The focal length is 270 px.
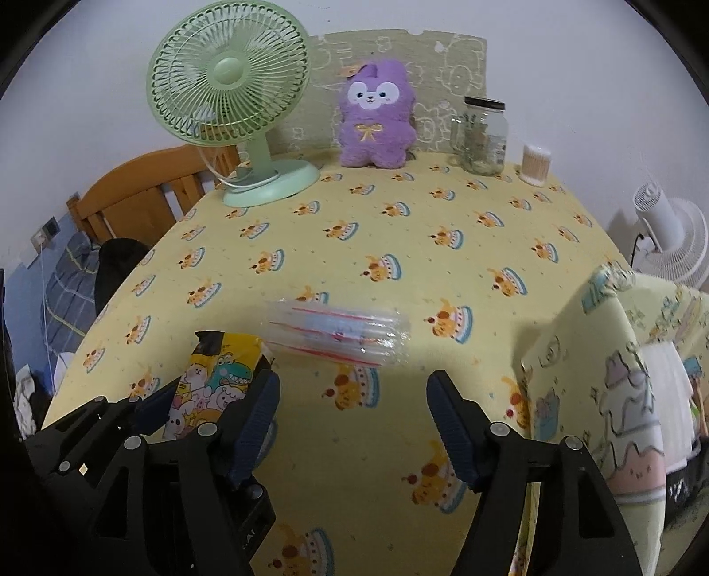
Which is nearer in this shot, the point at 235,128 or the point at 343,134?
the point at 235,128

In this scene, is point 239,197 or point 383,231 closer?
point 383,231

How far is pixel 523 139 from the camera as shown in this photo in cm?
41.6

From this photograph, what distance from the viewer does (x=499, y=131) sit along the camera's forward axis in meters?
0.34

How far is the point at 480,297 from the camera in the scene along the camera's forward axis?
0.21 meters

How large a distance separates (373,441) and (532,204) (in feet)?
1.27

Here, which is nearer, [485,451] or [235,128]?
[485,451]

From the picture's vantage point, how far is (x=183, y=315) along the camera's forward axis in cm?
23.1

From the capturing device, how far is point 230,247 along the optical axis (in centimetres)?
30.3

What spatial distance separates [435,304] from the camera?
0.21m

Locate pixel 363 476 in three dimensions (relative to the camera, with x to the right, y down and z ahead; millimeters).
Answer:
(6, 95, 130)

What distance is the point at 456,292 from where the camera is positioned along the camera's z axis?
21.8 centimetres

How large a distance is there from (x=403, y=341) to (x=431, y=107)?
1.616 feet

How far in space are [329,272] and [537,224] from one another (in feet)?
0.90

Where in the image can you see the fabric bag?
[621, 380]

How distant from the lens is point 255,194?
0.38 meters

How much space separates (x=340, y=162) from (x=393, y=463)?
1.568 feet

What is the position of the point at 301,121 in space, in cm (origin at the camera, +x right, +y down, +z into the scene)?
(-10.8, -39.3, 48.1)
